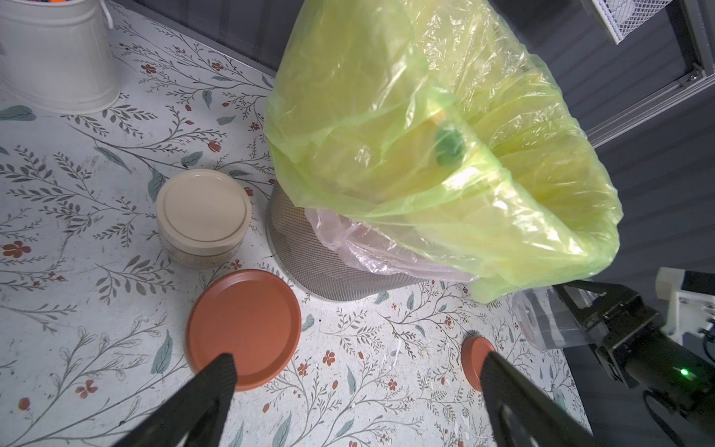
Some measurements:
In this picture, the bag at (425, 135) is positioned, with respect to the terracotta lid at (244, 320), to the right.
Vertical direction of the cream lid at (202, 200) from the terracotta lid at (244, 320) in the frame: up
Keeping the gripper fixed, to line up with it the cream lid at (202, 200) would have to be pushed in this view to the right.
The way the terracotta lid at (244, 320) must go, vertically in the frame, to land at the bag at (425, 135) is up.
